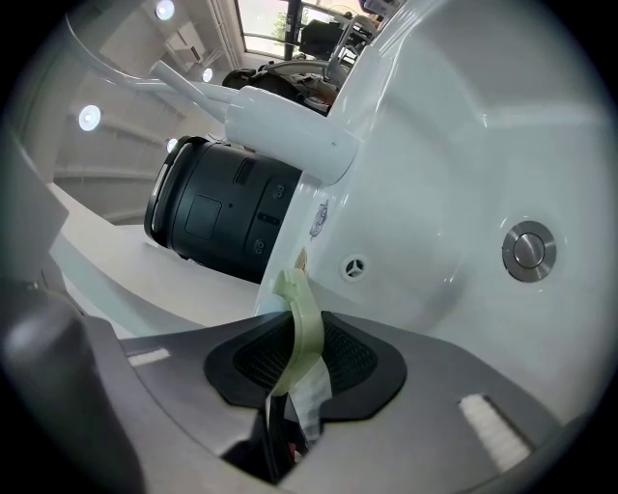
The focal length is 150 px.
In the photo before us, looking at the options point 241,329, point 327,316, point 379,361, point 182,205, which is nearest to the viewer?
point 379,361

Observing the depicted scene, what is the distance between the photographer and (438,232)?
0.109 metres

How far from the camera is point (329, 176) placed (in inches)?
5.02

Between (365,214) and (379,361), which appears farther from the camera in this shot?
(365,214)

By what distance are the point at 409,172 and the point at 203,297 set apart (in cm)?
49.0

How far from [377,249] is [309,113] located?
0.419 ft

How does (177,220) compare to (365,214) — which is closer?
(365,214)

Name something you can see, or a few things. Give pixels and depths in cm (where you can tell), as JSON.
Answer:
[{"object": "basin drain", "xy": [528, 250]}, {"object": "white tap", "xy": [281, 124], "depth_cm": 9.7}, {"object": "green brush", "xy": [301, 326], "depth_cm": 9.3}]

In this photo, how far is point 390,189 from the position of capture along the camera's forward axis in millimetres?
106

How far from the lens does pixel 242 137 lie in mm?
105

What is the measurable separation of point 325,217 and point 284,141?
7.6 centimetres

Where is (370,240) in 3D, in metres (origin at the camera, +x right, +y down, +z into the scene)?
(0.050, -0.002, 0.116)

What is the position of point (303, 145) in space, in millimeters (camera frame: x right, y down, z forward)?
(-5, -80, 106)

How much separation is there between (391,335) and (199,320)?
0.381m

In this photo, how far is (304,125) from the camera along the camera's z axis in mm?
98

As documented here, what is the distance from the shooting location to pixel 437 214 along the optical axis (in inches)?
4.21

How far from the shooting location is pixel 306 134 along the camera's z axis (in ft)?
0.332

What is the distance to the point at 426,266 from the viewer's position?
11.5cm
